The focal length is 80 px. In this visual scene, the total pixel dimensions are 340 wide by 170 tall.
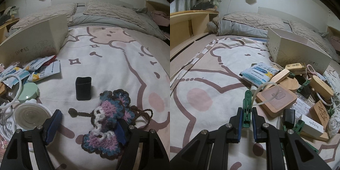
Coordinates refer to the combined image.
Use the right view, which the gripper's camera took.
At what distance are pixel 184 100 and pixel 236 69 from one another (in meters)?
0.165

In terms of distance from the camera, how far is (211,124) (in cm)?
10.8

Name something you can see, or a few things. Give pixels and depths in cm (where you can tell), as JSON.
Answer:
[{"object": "green clothes peg", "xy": [247, 104], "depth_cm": 10.6}, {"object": "beige shoe box", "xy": [298, 52], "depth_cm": 25.1}, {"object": "clear hook", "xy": [280, 95]}, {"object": "folded duvet", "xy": [247, 25], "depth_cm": 61.2}]

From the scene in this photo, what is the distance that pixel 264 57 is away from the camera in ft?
1.076

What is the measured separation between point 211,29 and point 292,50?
841 millimetres

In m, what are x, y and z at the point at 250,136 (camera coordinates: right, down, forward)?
(-0.005, 0.082, 0.110)

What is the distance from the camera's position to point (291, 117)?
0.404 ft

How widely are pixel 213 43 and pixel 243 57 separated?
0.200 metres

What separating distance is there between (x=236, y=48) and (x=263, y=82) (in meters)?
0.280

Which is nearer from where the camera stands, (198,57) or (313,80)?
(313,80)

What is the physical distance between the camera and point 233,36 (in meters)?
0.591

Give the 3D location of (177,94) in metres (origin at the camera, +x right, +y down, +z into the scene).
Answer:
(-0.169, 0.017, 0.115)

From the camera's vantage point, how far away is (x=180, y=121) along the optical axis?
0.087 meters

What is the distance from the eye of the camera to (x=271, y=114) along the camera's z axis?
134 mm

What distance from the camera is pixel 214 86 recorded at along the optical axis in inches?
6.45

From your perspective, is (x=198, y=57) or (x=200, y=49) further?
(x=200, y=49)

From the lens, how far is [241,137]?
10.5cm

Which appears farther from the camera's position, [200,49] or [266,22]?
[266,22]
